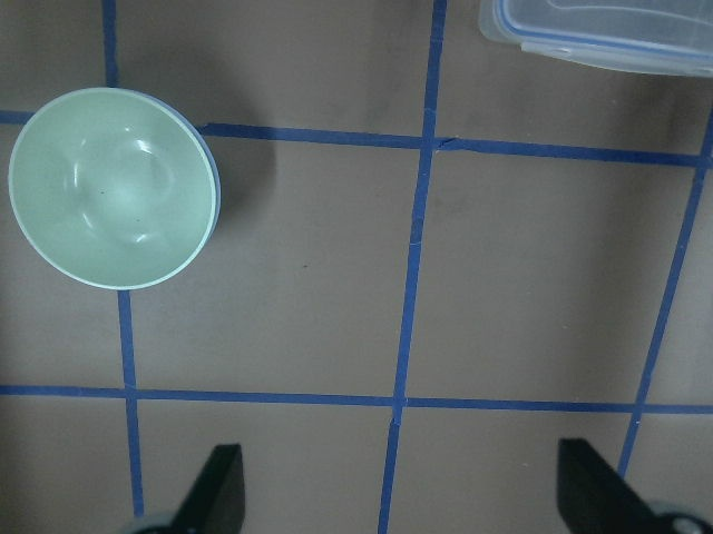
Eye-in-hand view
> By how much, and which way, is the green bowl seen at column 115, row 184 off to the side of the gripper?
Left: 8.0 in.
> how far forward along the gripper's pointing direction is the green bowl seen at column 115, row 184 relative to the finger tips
10.1 in.
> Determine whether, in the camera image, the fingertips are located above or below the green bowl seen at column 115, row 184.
Below.
